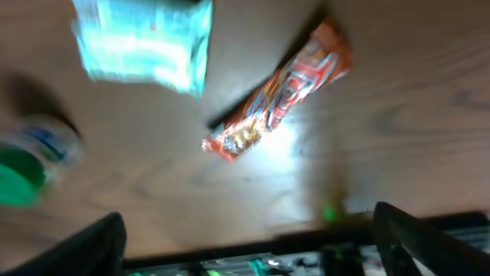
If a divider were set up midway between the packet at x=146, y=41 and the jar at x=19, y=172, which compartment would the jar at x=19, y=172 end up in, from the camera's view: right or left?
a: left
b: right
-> a: left
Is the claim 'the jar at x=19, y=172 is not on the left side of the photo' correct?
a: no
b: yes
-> a: no
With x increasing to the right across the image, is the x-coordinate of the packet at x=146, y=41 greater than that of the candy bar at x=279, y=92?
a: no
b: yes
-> a: no
